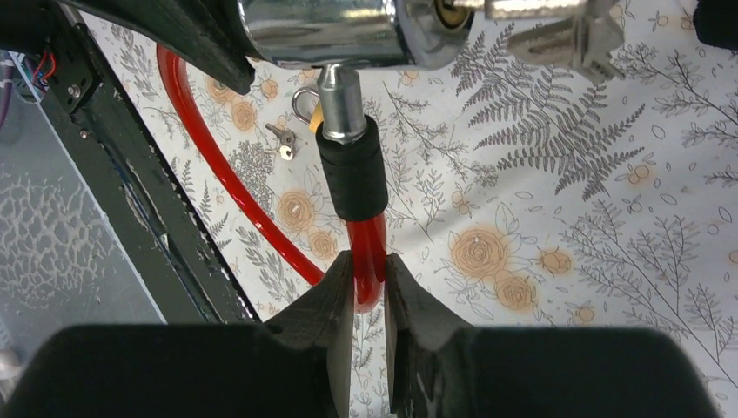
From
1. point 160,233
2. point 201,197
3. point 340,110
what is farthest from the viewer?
point 160,233

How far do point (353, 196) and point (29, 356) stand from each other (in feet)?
2.457

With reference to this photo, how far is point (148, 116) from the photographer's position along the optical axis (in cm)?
41.0

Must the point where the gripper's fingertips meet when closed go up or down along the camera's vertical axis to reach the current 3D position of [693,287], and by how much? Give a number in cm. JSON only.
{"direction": "down", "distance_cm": 3.2}

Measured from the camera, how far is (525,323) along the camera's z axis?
0.296m

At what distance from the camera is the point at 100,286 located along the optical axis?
486 mm

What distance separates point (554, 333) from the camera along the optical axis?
33 mm

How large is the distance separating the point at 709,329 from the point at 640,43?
197mm

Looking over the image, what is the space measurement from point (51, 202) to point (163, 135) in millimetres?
230

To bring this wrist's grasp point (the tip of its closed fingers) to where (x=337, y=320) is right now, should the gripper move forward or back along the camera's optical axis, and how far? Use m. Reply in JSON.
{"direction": "back", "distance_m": 0.068}

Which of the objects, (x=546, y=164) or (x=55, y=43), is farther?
(x=55, y=43)

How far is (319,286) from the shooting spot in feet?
0.341

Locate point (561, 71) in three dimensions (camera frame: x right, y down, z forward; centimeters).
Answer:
(13.1, -9.8, 25.9)

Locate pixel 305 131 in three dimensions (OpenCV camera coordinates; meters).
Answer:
(-0.060, -0.074, 0.341)

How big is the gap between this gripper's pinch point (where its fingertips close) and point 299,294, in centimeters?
24.3

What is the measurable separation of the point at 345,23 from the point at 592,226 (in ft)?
0.855

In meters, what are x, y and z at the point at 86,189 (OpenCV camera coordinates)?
(-0.357, -0.030, 0.464)

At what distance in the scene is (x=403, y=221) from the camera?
0.321 metres

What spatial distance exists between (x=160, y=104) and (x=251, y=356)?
447 millimetres

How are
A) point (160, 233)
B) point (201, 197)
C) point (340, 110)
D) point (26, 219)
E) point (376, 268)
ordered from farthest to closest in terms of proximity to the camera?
point (26, 219) > point (160, 233) > point (201, 197) > point (376, 268) > point (340, 110)

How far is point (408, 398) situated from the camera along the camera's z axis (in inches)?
2.24

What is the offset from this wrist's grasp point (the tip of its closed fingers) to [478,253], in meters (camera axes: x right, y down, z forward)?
(0.085, 0.014, 0.152)

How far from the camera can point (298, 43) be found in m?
0.075

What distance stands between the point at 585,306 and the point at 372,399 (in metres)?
0.210

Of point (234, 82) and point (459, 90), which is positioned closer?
point (234, 82)

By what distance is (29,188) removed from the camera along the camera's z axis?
51.1 centimetres

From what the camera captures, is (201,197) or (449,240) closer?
(449,240)
